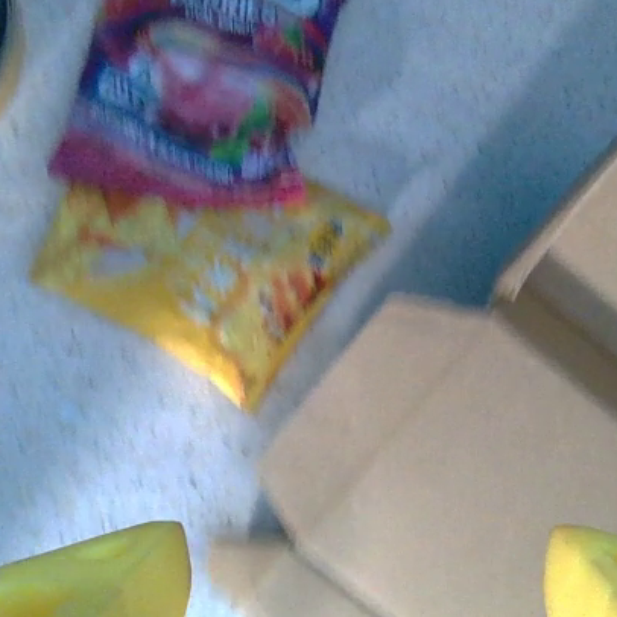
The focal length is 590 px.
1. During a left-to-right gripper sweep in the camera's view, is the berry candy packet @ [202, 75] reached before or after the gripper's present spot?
before
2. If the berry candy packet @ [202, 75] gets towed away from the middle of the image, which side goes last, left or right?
right
